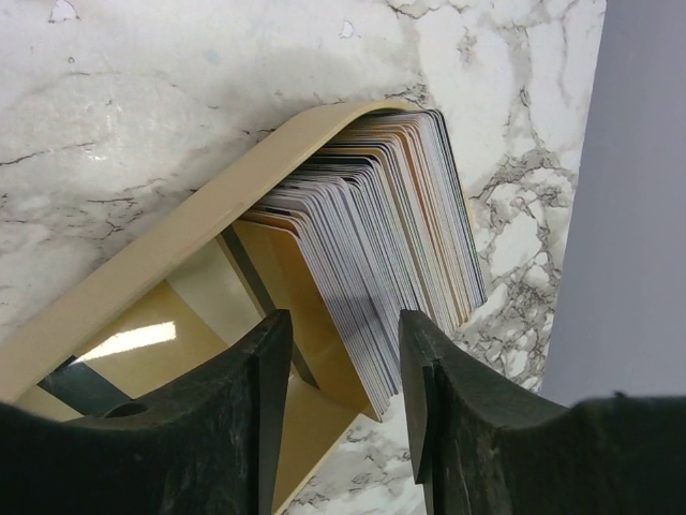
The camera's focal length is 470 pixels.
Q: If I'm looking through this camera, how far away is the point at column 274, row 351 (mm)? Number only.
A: 114
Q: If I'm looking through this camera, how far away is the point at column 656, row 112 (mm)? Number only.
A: 318
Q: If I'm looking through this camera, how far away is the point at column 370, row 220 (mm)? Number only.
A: 145
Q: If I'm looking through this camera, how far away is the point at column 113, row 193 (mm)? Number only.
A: 154
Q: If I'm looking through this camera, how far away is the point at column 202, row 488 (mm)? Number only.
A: 63
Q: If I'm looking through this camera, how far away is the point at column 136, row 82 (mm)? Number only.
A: 151
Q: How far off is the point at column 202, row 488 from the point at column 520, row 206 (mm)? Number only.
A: 281
